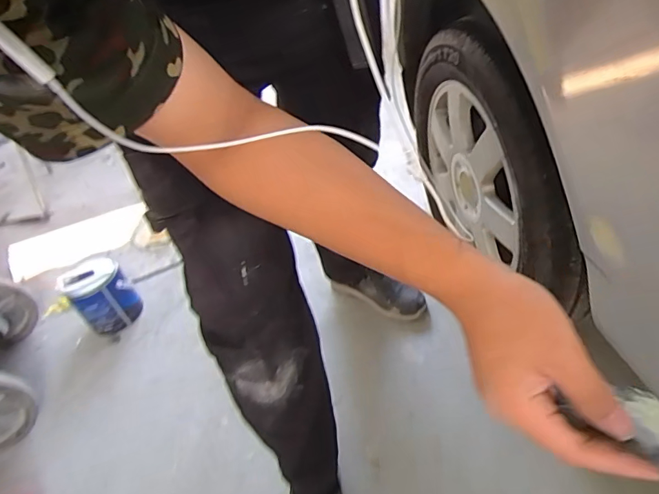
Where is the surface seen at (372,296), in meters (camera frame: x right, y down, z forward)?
(0.102, 0.118, 1.077)

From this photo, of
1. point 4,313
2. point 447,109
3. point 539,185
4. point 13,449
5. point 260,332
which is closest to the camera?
point 260,332

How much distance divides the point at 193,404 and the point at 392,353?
0.453m

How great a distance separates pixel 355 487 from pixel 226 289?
476 mm

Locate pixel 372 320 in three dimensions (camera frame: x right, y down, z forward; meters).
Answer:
(0.100, 0.171, 1.061)

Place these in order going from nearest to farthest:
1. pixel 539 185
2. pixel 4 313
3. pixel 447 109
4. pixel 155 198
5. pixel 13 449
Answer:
1. pixel 155 198
2. pixel 539 185
3. pixel 447 109
4. pixel 13 449
5. pixel 4 313

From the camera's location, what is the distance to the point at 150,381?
3.480 feet

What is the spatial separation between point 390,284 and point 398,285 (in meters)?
0.018

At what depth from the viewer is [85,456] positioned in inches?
35.22

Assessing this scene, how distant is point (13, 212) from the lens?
193.9 cm

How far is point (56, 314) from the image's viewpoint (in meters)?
1.327

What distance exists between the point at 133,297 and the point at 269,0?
0.976m

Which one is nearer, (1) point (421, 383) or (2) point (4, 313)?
(1) point (421, 383)

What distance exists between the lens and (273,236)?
0.538 m

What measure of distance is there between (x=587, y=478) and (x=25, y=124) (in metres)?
0.823

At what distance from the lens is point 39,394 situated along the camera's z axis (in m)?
1.047

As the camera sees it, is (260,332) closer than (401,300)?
Yes

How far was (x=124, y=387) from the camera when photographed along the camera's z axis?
103.2 cm

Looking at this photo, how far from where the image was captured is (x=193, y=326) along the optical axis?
1228 mm

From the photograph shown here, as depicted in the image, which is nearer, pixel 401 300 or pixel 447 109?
pixel 447 109

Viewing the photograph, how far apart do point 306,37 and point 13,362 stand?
3.529 feet

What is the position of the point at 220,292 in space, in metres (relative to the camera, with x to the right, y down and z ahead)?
(-0.123, 0.051, 0.518)

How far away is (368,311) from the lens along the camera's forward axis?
42.60 inches
